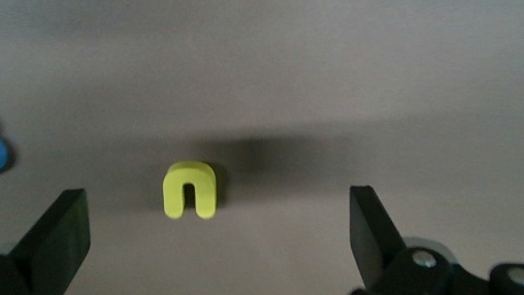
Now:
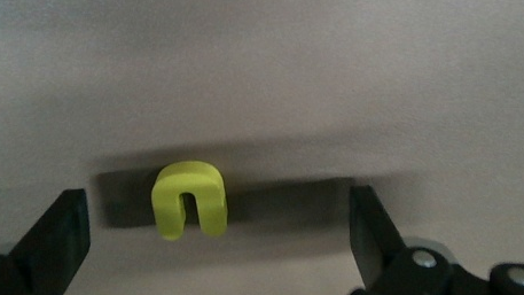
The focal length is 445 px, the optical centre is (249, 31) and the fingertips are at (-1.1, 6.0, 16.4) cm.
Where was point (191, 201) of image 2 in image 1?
[191, 190]
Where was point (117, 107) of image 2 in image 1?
[142, 104]
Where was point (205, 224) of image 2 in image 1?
[200, 208]
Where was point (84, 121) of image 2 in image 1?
[121, 117]
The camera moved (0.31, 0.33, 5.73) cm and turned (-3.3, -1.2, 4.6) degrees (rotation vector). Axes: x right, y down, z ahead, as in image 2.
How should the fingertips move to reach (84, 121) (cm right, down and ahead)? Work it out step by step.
Match in image 1: (121, 117)
Lens distortion: small
With the camera's turn undone = (121, 117) rotated by (3.3, 1.2, -4.6) degrees = (138, 100)
Parallax in x = 138 - 84 = 54 px
Pixels from centre = 138 - 249 = -111 px
Depth = (focal length · move right - pixels from centre · move ahead) / parallax = (445 · 0.31 - (-111) · 5.73) / 54 = (137.95 - (-636.03)) / 54 = 773.98 / 54 = 14.3 cm
Right of the camera = (x - centre x) · depth / focal length = (84 - 249) · 14.3 / 445 = -5.3 cm
Down from the camera = (y - centre y) · depth / focal length = (121 - 31) · 14.3 / 445 = 2.9 cm
From the fingertips = (right, down, depth) - fingertips = (-5.3, 2.9, 14.3) - (-1.1, 6.0, 16.4) = (-4.2, -3.1, -2.1) cm
Would closing now pinch that exact spot? no
